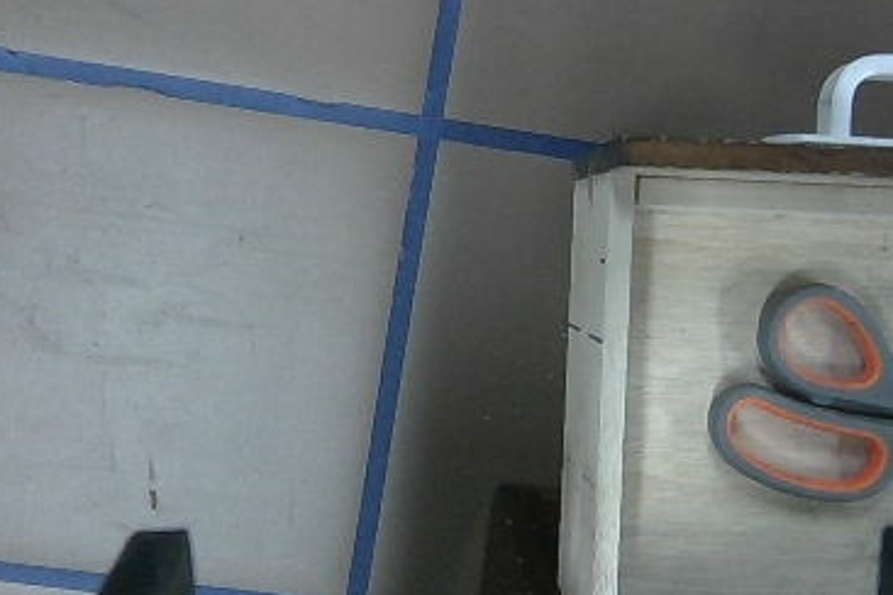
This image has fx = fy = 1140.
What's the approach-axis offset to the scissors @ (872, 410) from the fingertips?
That'd be 26.0 cm.
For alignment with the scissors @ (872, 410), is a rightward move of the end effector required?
Yes
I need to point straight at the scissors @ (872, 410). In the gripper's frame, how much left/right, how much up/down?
Move the gripper 13.9 cm to the right and 7.2 cm down.
